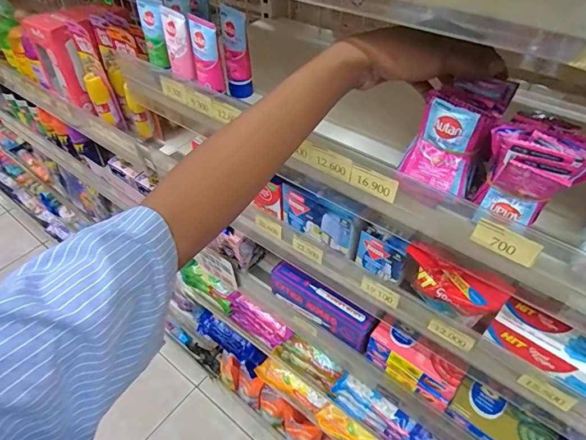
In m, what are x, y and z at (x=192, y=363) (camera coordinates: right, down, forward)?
(-0.404, 0.574, 1.555)

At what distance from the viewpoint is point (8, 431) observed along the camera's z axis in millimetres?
224

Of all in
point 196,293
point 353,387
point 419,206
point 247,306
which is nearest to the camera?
point 419,206

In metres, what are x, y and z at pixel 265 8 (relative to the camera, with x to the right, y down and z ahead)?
(-0.056, -0.428, 0.785)

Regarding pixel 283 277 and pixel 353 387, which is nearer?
pixel 283 277

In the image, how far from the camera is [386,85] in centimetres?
75.4

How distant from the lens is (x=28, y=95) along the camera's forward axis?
3.443ft

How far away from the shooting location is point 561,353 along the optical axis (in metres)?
0.389

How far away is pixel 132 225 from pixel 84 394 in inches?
5.08

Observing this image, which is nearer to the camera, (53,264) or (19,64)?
(53,264)

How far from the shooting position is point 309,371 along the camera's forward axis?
859mm

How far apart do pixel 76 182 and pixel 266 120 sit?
3.951 feet

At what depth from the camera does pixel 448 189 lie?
363 mm

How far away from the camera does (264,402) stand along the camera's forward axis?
126.0 centimetres

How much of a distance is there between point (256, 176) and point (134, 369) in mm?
201

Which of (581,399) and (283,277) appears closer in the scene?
(581,399)

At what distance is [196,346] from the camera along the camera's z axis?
1532mm

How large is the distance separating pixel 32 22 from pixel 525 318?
100.4 cm

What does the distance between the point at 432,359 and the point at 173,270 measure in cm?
41.9

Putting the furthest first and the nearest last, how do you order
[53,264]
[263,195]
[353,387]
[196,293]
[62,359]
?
[196,293]
[353,387]
[263,195]
[53,264]
[62,359]

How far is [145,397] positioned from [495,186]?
5.287 feet

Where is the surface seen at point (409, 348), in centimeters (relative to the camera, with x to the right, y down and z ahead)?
(17.6, 19.4, 58.5)

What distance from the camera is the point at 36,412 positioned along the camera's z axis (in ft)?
0.797
